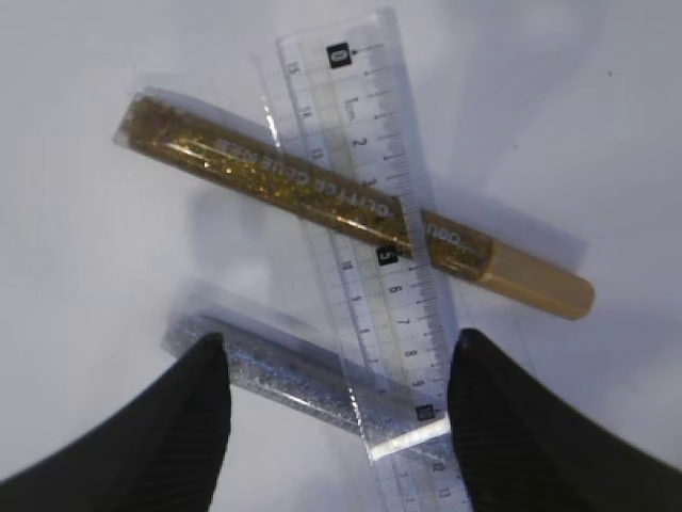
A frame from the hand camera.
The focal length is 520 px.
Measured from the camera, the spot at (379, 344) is 0.160 m away.
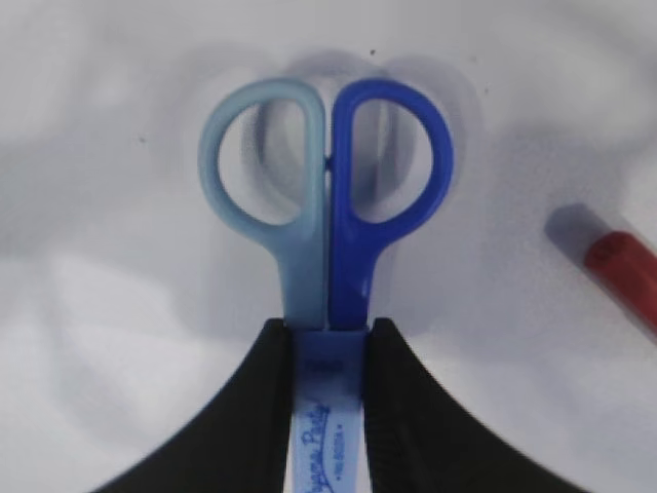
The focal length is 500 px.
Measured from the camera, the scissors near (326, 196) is 0.107 m away.
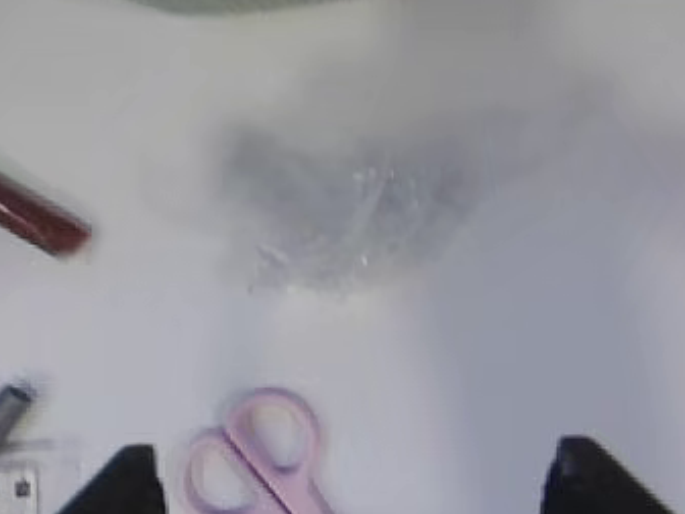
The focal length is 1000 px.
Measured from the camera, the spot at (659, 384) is 0.338 m away.
